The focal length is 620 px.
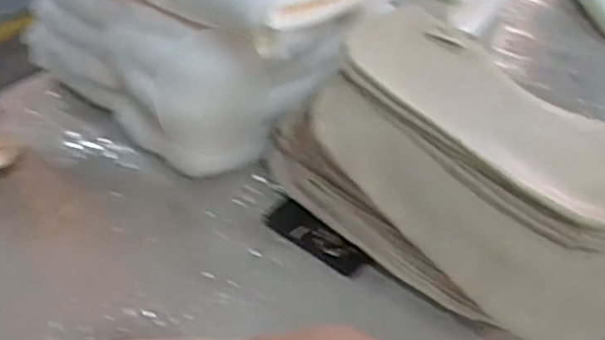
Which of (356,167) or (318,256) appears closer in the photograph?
(356,167)

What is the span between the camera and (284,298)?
859 mm

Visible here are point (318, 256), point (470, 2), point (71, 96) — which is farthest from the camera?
point (470, 2)

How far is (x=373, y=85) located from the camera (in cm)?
80.3

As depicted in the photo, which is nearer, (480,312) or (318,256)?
(480,312)

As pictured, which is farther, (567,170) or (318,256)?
(318,256)

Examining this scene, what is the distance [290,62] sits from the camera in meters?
0.891

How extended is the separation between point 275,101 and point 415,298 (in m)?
0.348

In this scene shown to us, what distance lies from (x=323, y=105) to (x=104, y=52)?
1.282ft

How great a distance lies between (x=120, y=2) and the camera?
0.932m

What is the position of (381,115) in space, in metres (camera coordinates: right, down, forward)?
(0.101, -0.070, 0.791)

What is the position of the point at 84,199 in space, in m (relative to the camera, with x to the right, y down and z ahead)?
(-0.338, 0.045, 0.976)

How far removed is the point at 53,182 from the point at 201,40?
1.063 feet

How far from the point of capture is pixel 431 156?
762 mm

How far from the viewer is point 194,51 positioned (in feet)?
3.033

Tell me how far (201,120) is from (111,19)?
203 millimetres

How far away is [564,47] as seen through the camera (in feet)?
5.146

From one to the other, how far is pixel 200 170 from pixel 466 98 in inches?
16.80

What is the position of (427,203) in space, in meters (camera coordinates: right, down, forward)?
(0.156, 0.042, 0.776)

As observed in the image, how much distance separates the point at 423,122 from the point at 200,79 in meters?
0.359

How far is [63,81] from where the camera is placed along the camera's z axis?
3.627 ft

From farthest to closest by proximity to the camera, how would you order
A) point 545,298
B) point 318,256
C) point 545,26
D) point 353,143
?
point 545,26, point 318,256, point 353,143, point 545,298

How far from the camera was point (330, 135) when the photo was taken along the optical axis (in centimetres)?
81.7
